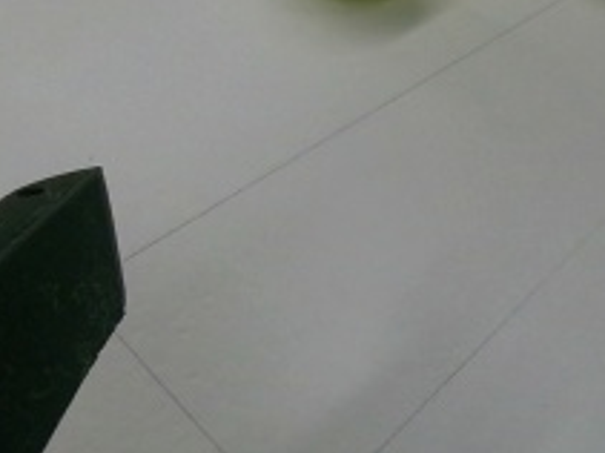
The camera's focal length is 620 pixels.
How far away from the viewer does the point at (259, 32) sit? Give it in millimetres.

Around 270 millimetres.

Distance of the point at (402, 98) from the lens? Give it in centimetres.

It's about 24.5 centimetres away.

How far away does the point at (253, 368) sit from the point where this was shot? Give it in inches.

The point at (253, 368) sits about 6.5 inches away.

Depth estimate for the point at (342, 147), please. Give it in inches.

Estimated at 8.8 inches.

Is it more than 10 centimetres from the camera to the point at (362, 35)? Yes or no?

Yes.

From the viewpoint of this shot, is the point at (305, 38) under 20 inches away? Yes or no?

Yes.

